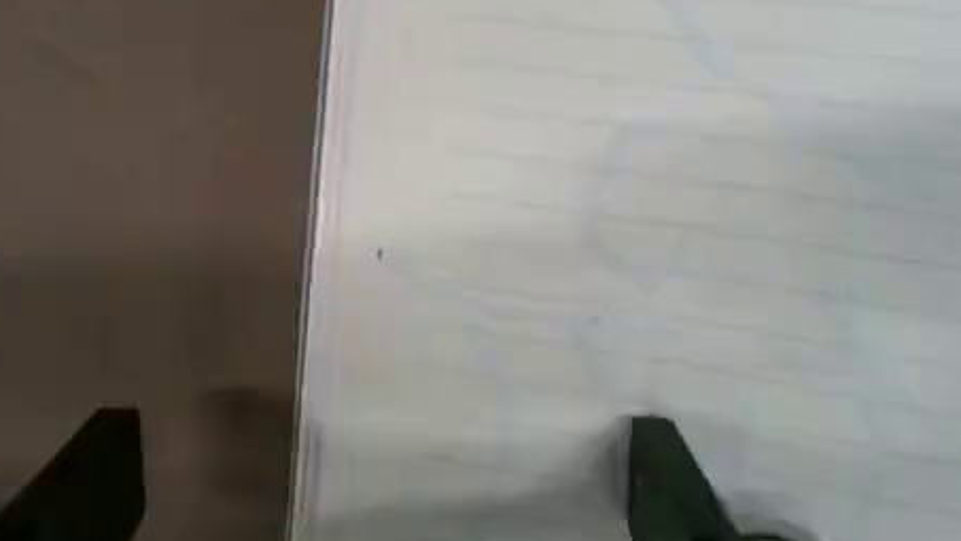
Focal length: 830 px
Work out how far the notebook is from the camera's viewpoint. Tell me briefly. The notebook appears at a camera distance of 5.6 in.
Lateral offset, tool tip to the notebook? Use a full sentence. The sideways correction needed to align the end effector with the notebook is 2.2 in right.
Looking through the wrist camera, do I go up or down to face the notebook head-on? Use a full sentence. To line up on the notebook, the camera view shows the gripper should go up.
